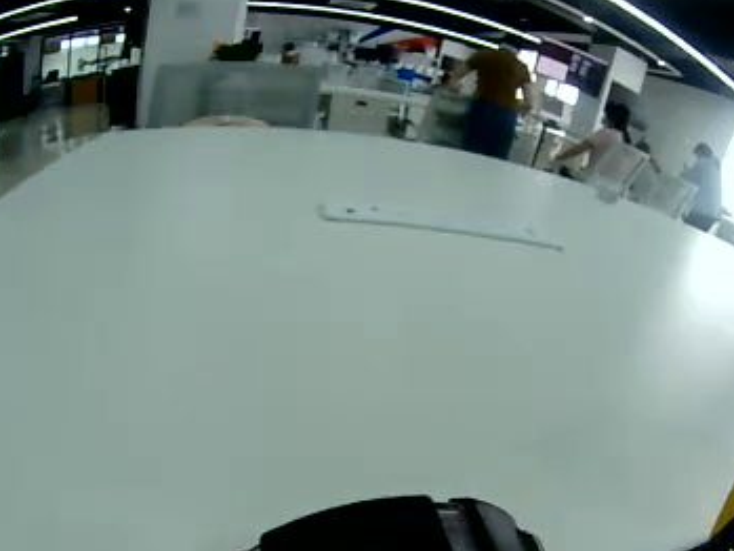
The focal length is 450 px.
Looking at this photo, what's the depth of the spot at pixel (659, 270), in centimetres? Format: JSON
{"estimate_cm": 58.9}
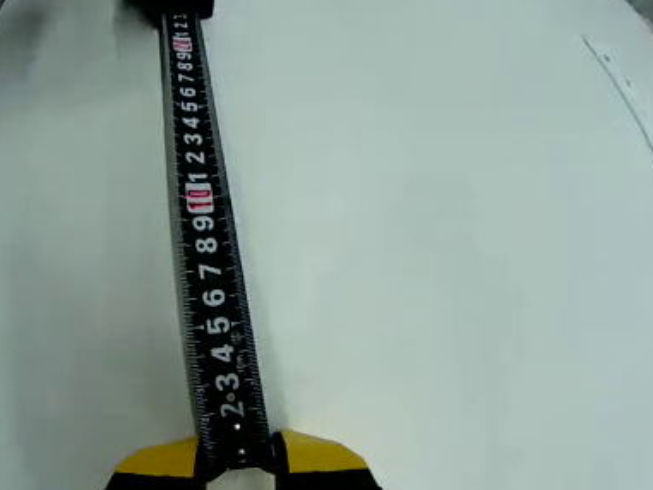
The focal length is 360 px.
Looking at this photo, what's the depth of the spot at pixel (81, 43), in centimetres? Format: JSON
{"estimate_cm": 16.7}
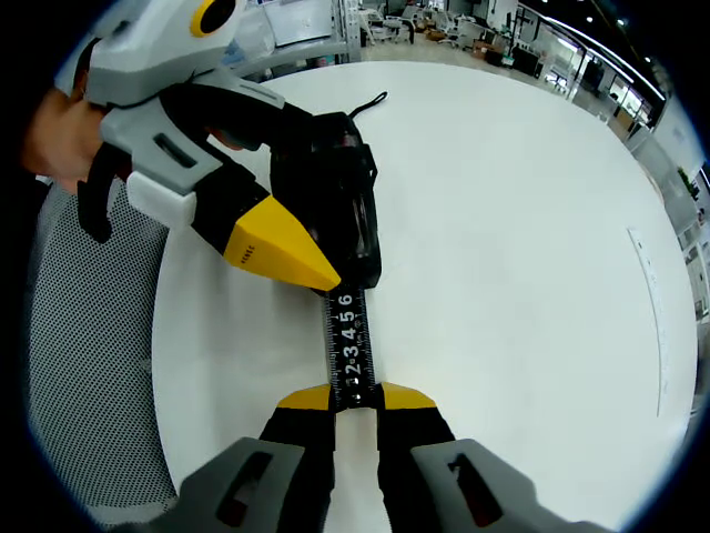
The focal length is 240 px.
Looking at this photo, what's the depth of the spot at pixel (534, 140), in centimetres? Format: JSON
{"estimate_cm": 20.8}
